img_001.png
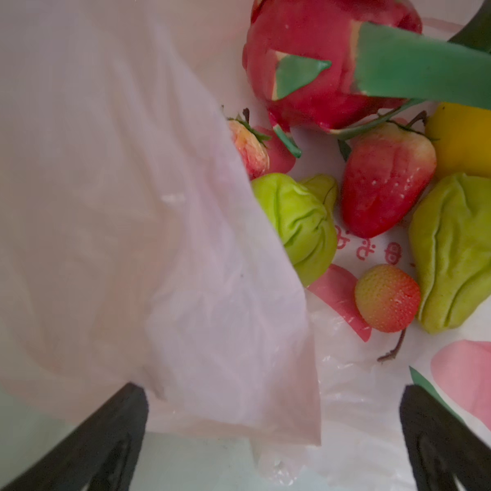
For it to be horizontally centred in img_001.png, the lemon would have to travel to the left.
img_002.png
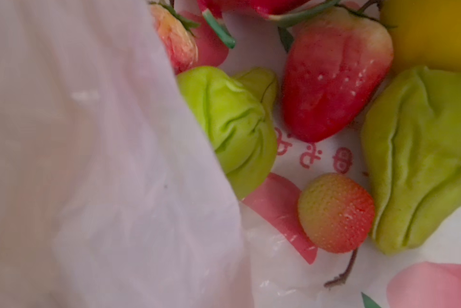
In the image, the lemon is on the right.
